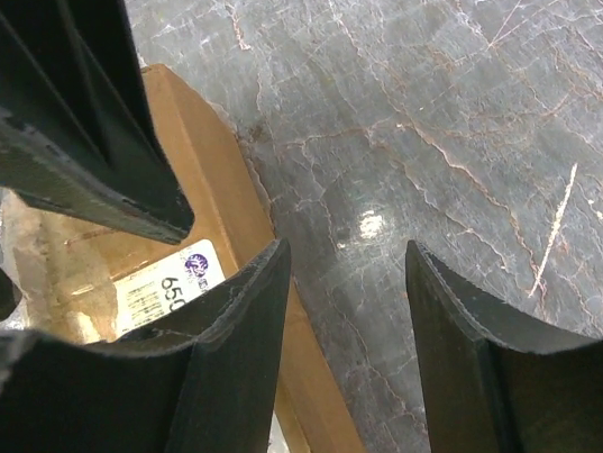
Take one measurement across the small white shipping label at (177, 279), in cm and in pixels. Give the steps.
Actual span ≈ 3.7 cm
Endpoints: (118, 309), (218, 260)
Apparent span = √((218 - 118)² + (309 - 260)²) = 111 px
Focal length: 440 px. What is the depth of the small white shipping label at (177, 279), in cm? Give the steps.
Depth = focal length × actual span / apparent span = 440 × 3.7 / 111 = 14.7 cm
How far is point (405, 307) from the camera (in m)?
0.20
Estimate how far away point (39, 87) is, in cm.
7.2
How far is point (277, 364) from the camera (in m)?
0.12
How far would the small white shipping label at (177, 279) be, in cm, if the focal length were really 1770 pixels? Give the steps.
Depth = focal length × actual span / apparent span = 1770 × 3.7 / 111 = 59.0 cm
